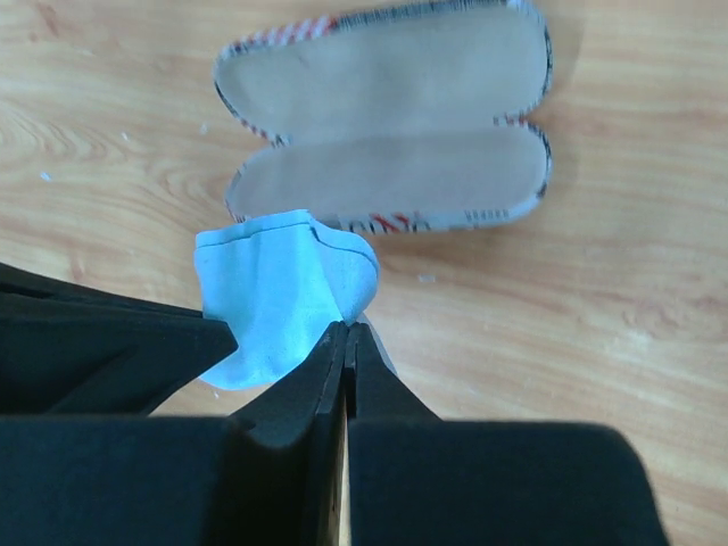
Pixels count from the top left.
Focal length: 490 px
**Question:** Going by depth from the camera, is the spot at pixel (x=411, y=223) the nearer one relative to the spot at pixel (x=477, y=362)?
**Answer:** yep

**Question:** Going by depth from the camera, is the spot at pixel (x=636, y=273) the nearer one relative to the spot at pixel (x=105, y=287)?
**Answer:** yep

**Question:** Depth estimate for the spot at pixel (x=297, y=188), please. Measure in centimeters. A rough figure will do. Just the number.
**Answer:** 26

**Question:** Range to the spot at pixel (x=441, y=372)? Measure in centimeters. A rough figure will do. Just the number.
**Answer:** 27

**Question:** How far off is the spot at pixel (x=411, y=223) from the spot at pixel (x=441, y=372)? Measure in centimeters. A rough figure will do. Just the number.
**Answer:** 10

